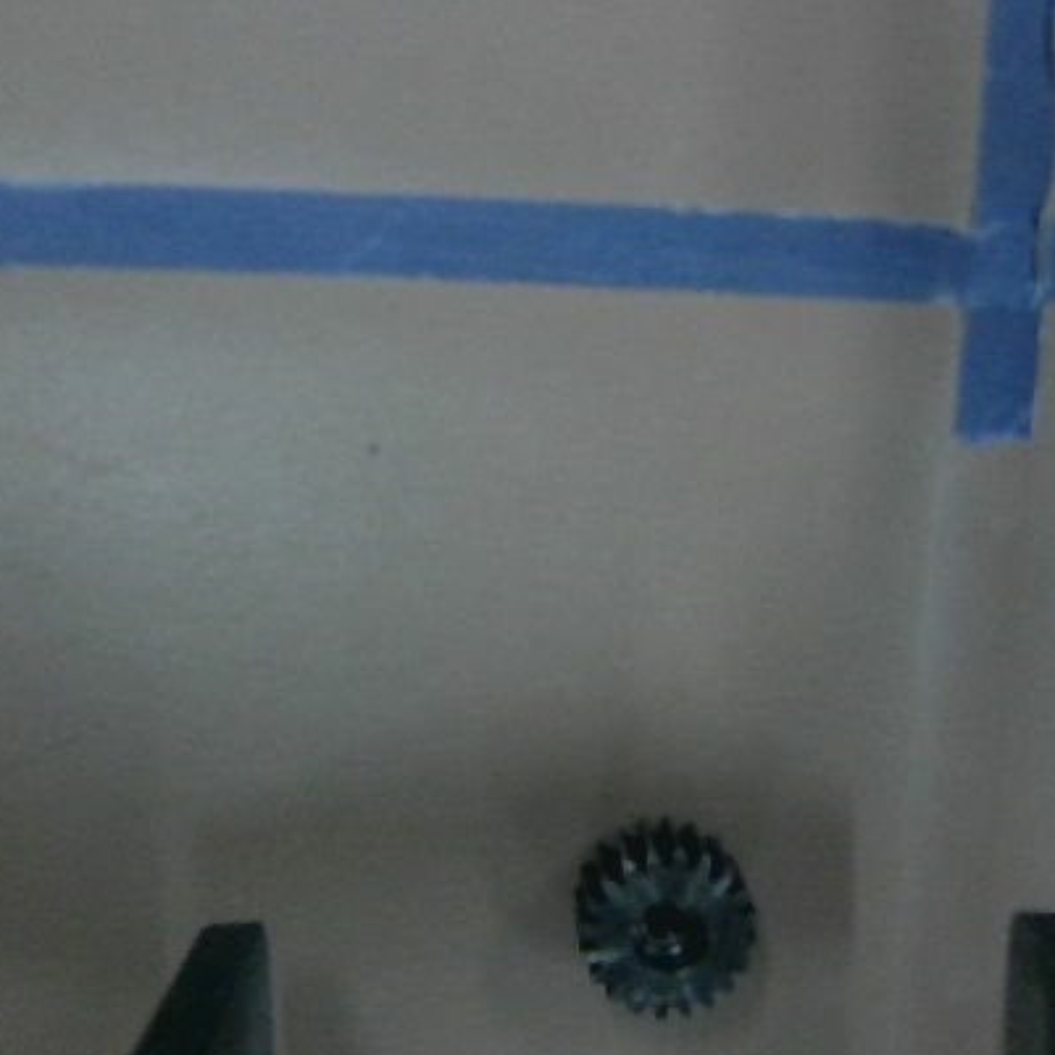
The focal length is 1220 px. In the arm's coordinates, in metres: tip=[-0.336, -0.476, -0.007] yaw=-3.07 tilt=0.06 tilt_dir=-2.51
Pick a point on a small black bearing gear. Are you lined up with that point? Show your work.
Small black bearing gear: pixel (666, 916)
Going straight down, the gripper lands at: (630, 944)
Gap right in the image ≈ 0.004 m
Gap up in the image ≈ 0.006 m
Image right, in the arm's axes = (cos(yaw), sin(yaw)) = (cos(-3.07), sin(-3.07)) = (-0.997, -0.072)
Image up, in the arm's axes = (-sin(yaw), cos(yaw)) = (0.072, -0.997)
Move = gap right × image right + gap up × image up = 0.004 × (-0.997, -0.072) + 0.006 × (0.072, -0.997) = (-0.004, -0.006) m
Goal = tip + move = (-0.336, -0.476) + (-0.004, -0.006) = (-0.340, -0.482) m
Length of the move = √((-0.004)² + (-0.006)²) = 0.007 m
Lined up (within 0.02 m)? 0.007 < 0.02, so yes
